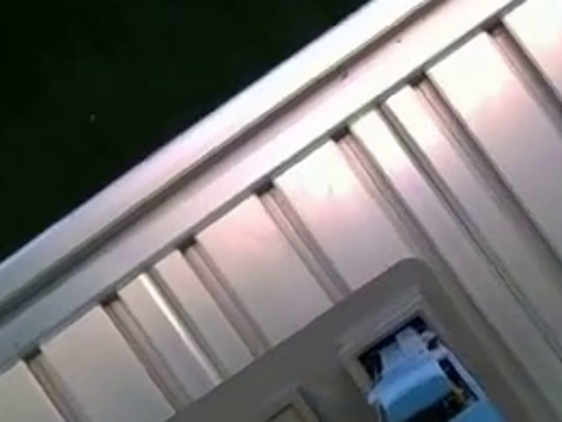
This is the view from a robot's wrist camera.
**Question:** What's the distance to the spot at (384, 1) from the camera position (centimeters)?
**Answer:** 35.9

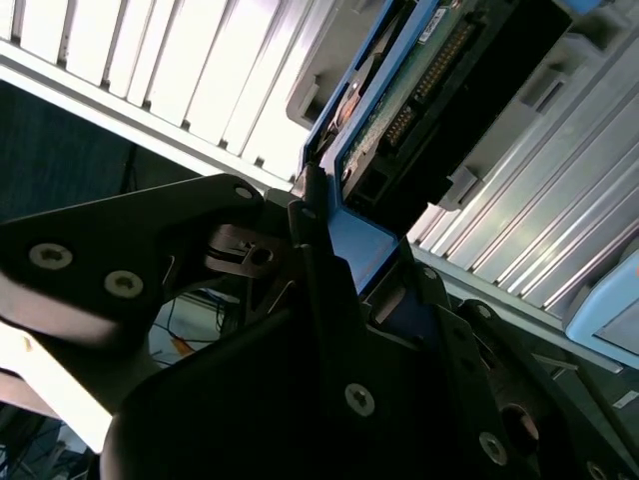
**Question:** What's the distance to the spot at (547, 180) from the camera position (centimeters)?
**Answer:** 40.9

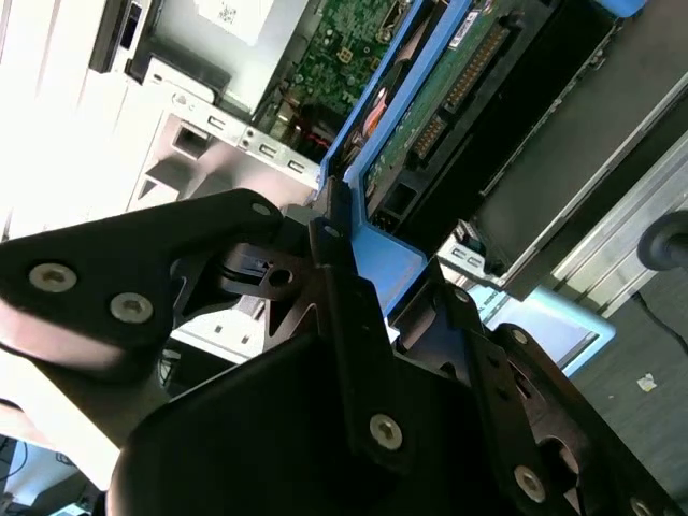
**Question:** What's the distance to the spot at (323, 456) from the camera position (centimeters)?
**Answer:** 6.6

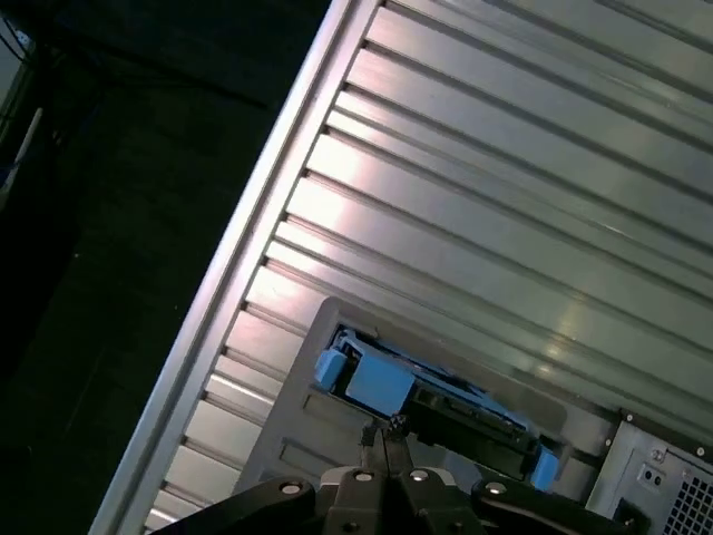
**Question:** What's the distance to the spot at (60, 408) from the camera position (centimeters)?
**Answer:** 113.9

